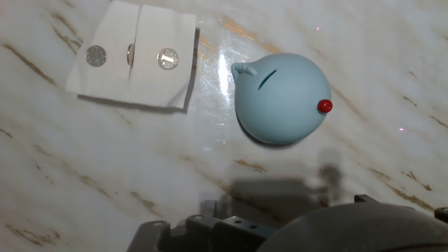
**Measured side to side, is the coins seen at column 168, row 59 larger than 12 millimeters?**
Yes

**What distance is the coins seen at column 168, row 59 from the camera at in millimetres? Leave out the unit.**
376

